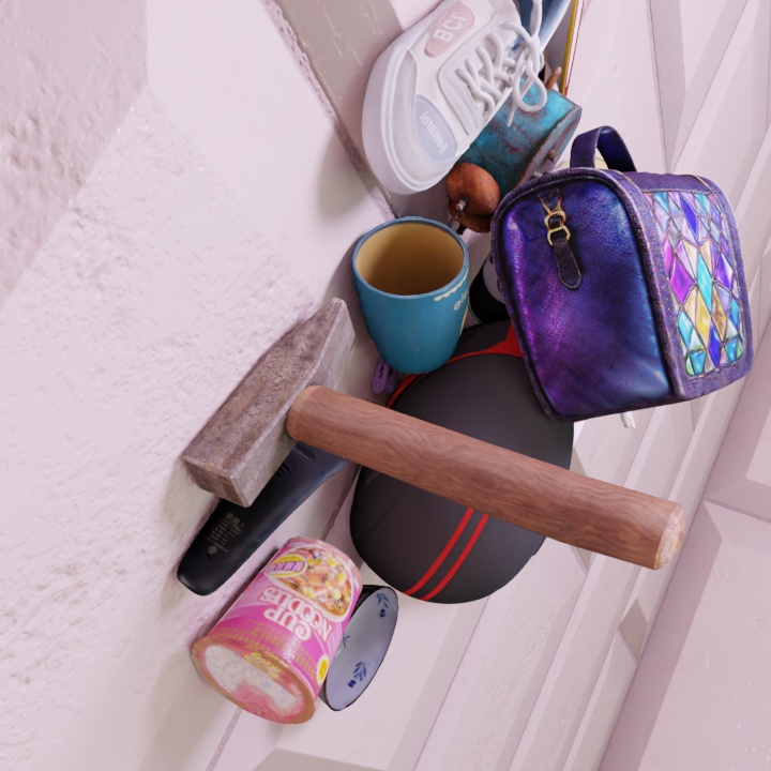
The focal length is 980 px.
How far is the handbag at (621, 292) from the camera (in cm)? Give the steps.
Opposite edges: (608, 126), (608, 416)
Real size parallel to the image plane ≈ 22.8 cm
Apparent size = 416 − 126 = 290 px
Distance from the camera = focal length × real size / apparent size = 980 × 22.8 / 290 = 77.0 cm
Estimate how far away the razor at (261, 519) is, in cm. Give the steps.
Opposite edges: (180, 583), (317, 449)
Real size parallel to the image plane ≈ 13.3 cm
Apparent size = √((317 − 180)² + (583 − 449)²) = 192 px
Distance from the camera = focal length × real size / apparent size = 980 × 13.3 / 192 = 67.9 cm
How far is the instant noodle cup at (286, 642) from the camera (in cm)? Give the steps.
Opposite edges: (353, 562), (229, 701)
Real size parallel to the image plane ≈ 13.7 cm
Apparent size = √((353 − 229)² + (701 − 562)²) = 186 px
Distance from the camera = focal length × real size / apparent size = 980 × 13.7 / 186 = 72.2 cm
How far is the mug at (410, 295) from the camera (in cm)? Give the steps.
Opposite edges: (410, 217), (410, 374)
Real size parallel to the image plane ≈ 12.2 cm
Apparent size = 374 − 217 = 157 px
Distance from the camera = focal length × real size / apparent size = 980 × 12.2 / 157 = 76.2 cm
